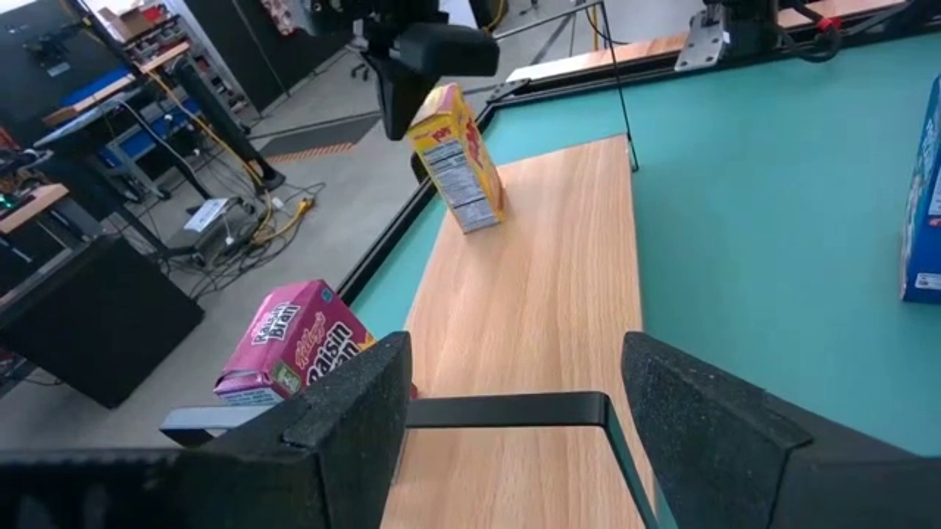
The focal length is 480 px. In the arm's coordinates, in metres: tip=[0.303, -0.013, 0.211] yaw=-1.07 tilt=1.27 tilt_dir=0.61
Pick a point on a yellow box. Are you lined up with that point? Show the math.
Yellow box: pixel (459, 159)
Where the gripper would land if lowered straight down: below the image
Offset right in the image ≈ -0.060 m
Offset up in the image ≈ 0.334 m
Image right, in the arm's axes = (cos(yaw), sin(yaw)) = (cos(-1.07), sin(-1.07)) = (0.480, -0.877)
Image up, in the arm's axes = (-sin(yaw), cos(yaw)) = (0.877, 0.480)
Move = offset right · image right + offset up · image up = -0.060 · (0.480, -0.877) + 0.334 · (0.877, 0.480) = (0.264, 0.213) m
Goal = tip + move = (0.303, -0.013) + (0.264, 0.213) = (0.567, 0.200) m
Length of the move = √(0.264² + 0.213²) = 0.339 m
Lined up (within 0.02 m)? 0.339 ≥ 0.02, so no
